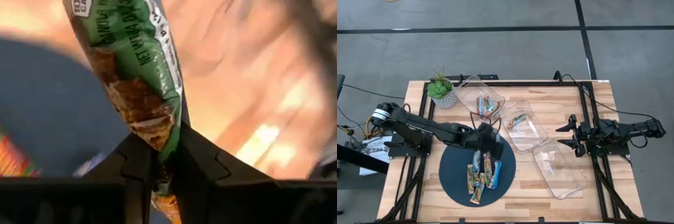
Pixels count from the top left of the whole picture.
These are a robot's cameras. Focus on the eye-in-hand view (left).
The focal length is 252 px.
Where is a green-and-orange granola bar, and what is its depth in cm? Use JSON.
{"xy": [130, 46], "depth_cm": 6.8}
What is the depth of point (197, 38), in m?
0.354
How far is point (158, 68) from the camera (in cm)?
7.0
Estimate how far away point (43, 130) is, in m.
0.238
